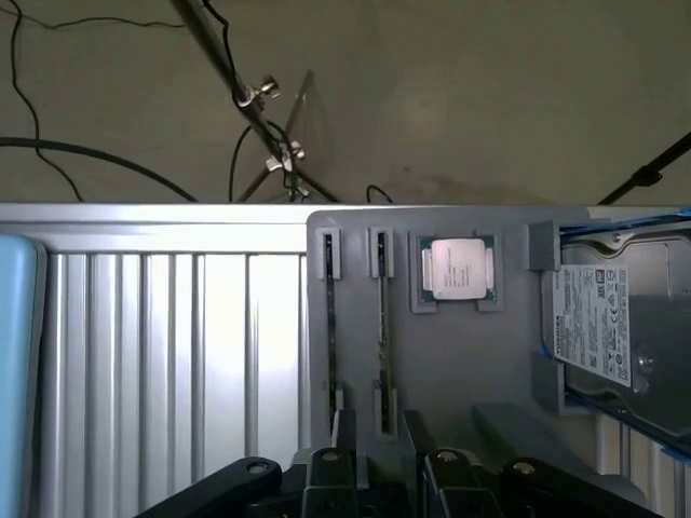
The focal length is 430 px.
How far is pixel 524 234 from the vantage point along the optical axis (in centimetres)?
30.9

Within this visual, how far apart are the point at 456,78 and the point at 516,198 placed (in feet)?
1.239

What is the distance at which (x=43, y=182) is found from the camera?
115.6 centimetres

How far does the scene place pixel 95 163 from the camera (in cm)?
116.1

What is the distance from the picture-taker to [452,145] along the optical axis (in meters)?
1.186

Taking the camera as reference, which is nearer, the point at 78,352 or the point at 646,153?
the point at 78,352

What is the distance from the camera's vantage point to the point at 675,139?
3.899 feet

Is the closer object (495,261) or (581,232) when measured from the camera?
(581,232)

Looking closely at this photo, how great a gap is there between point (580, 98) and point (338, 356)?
48.59 inches

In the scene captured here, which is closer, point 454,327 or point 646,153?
point 454,327

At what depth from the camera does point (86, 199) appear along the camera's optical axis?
1.157 meters

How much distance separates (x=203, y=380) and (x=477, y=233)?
0.227 metres

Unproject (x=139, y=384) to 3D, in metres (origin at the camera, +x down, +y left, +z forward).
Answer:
(0.089, 0.151, 0.311)

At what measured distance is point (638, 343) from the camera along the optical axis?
0.205 meters

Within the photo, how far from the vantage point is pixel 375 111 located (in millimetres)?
1183

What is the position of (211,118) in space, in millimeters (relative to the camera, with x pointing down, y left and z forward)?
(-403, 369, 1170)

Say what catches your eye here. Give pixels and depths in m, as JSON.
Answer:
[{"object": "grey tray", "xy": [464, 368], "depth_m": 0.308}]

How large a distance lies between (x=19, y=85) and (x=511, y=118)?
1.373 metres
